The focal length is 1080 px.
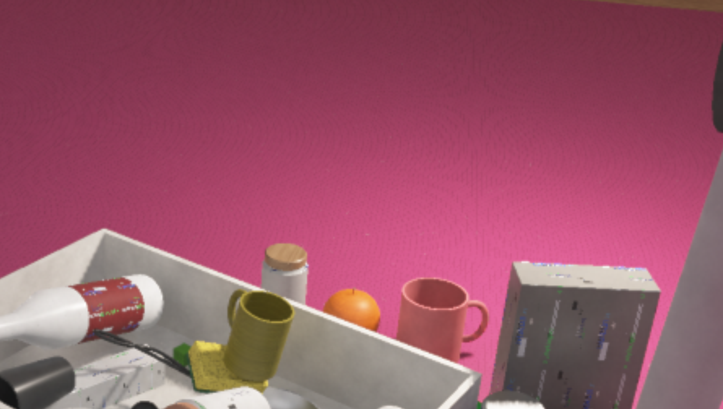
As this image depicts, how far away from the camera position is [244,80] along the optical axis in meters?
2.585

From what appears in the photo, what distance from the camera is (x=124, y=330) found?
140.0cm

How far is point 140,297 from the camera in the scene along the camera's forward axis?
1414 mm

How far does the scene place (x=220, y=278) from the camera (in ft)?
4.718

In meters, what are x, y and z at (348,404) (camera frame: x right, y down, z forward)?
(-0.017, 0.261, 1.393)

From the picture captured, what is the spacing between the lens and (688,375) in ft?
3.390

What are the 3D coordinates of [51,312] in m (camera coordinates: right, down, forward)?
(-0.377, 0.131, 1.277)

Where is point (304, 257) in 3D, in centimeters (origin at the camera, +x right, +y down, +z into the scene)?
(-8.0, 7.4, 150.0)

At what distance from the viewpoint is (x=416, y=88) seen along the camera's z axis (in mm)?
2633

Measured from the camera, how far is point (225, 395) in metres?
1.139

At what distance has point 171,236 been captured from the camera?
1.799 m

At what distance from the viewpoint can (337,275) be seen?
1.727 meters
